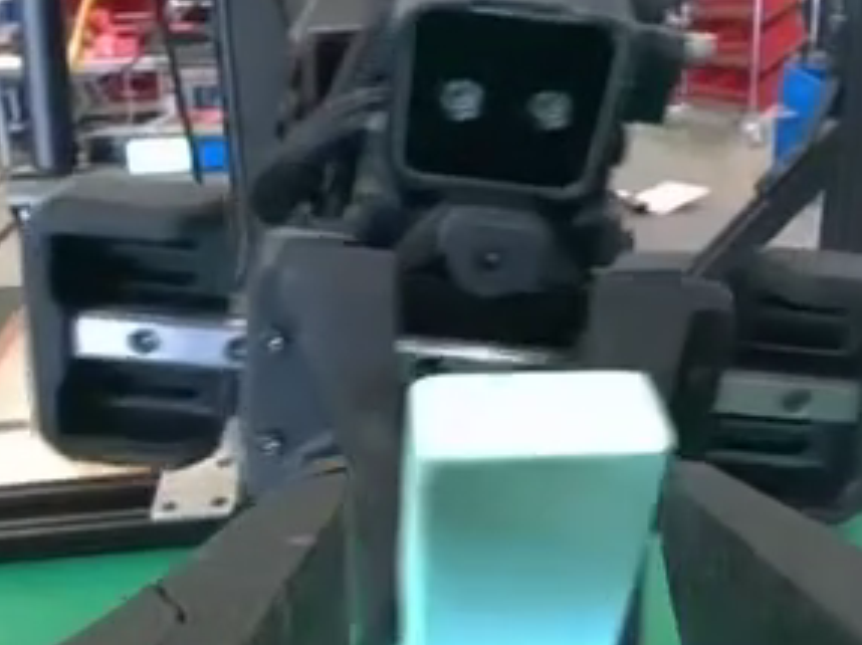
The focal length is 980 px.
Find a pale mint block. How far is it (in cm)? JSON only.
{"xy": [541, 447], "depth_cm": 11.0}
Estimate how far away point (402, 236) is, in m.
0.214
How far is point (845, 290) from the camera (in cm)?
20.7
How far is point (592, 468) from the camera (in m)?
0.111
